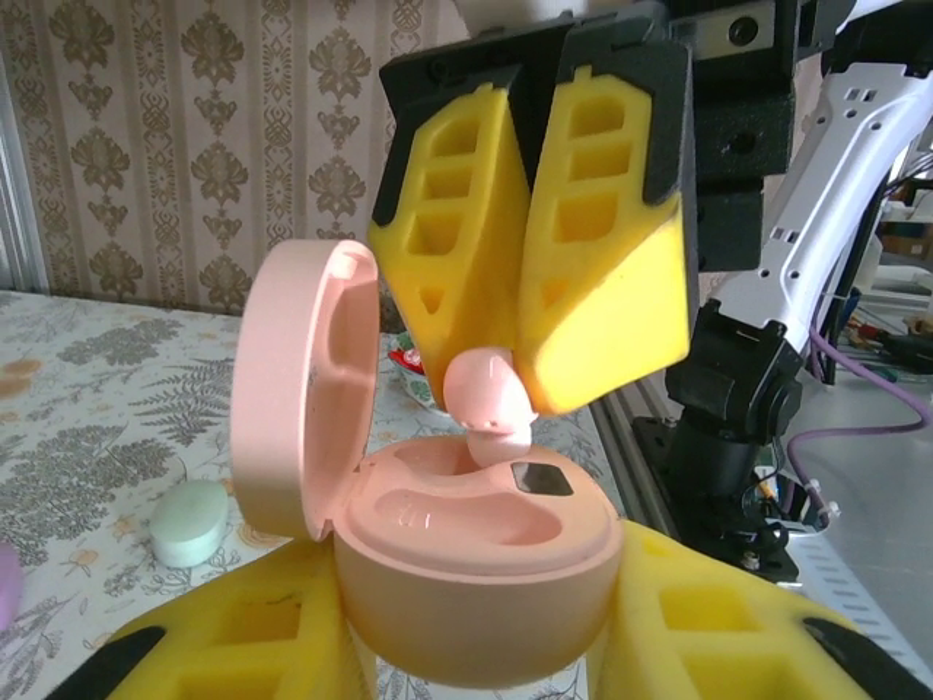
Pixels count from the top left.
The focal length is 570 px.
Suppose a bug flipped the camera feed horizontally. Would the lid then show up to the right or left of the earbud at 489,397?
Right
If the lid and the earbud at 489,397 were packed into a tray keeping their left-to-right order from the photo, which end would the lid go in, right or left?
Left
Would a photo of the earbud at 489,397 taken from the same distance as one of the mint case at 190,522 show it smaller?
Yes
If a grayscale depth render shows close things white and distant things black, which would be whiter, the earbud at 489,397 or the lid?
The lid
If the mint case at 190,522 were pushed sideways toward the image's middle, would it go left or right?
Right
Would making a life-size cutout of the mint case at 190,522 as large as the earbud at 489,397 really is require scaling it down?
Yes
